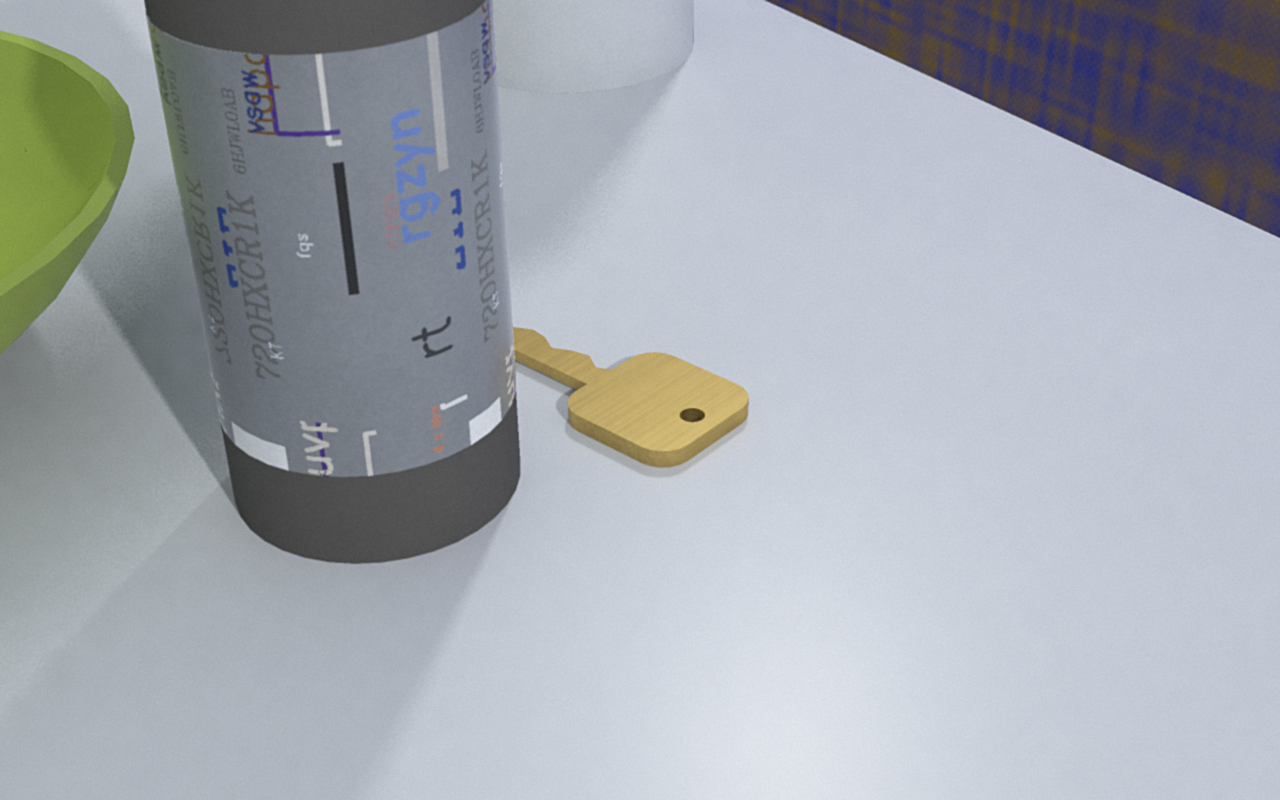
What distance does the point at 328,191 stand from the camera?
0.197 m

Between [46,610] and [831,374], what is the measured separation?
12.6cm

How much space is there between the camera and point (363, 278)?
20.4cm

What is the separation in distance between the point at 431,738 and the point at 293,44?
8.4 cm

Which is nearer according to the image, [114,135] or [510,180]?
[114,135]

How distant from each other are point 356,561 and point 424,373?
0.102ft

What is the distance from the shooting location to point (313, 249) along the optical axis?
0.201m

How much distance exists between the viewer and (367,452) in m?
0.218

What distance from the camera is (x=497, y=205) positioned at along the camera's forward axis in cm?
21.6

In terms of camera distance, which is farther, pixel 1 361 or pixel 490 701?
pixel 1 361

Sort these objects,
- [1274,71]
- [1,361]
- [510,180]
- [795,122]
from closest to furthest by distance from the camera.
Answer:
1. [1,361]
2. [510,180]
3. [795,122]
4. [1274,71]

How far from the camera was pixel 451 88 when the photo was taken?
19.9cm

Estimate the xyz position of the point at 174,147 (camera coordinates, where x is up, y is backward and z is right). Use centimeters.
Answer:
(3.2, -20.5, -5.8)

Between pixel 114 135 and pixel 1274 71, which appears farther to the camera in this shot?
pixel 1274 71

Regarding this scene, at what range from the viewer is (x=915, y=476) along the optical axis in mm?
244

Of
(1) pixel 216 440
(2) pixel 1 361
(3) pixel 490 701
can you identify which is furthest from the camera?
(2) pixel 1 361

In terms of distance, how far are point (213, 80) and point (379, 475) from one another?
2.27 inches

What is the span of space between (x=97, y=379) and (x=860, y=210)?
0.475ft

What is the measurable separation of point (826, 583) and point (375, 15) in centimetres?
9.6

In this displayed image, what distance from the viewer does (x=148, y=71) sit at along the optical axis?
0.383 metres

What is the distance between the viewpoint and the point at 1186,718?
0.201 m

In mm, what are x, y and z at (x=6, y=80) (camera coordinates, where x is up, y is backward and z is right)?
(59, -301, -116)

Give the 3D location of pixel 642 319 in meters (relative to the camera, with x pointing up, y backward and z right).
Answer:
(0.014, -0.284, 0.000)
